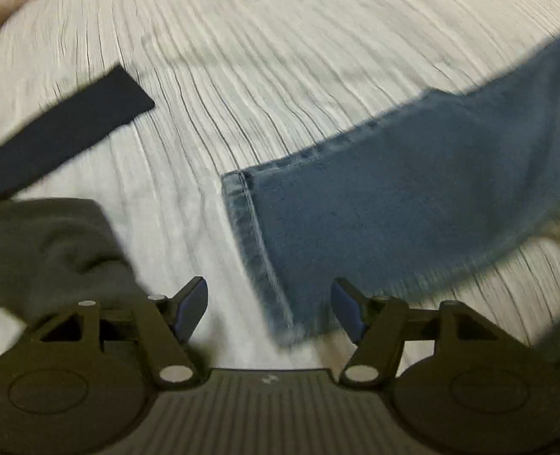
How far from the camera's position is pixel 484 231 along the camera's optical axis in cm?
20.2

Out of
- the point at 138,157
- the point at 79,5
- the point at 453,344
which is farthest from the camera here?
the point at 79,5

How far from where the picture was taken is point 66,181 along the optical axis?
9.93 inches

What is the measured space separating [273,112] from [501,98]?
0.24 metres

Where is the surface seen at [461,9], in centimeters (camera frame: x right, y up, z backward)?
(25.4, 29.9, -30.2)

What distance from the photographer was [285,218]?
0.23 m

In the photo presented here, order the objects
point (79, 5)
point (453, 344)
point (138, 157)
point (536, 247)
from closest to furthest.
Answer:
1. point (453, 344)
2. point (536, 247)
3. point (138, 157)
4. point (79, 5)

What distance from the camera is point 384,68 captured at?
0.901 ft

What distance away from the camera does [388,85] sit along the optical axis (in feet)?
0.87

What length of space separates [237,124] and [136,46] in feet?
0.70

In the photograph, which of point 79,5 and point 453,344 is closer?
point 453,344

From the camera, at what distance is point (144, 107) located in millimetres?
284

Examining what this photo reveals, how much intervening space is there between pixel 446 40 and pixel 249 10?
24.7 cm

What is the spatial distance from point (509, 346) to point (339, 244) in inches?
6.08

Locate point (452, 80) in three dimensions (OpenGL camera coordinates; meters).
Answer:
(0.177, 0.148, -0.260)

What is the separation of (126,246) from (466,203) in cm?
26.6

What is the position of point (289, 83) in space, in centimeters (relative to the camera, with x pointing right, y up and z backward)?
(1.0, 13.8, -28.1)

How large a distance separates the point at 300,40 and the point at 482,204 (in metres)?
0.25

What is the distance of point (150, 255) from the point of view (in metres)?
0.23

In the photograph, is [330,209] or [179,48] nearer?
[330,209]

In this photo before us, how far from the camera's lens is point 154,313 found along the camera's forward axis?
9.1 cm

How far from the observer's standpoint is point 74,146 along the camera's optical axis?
0.26 metres
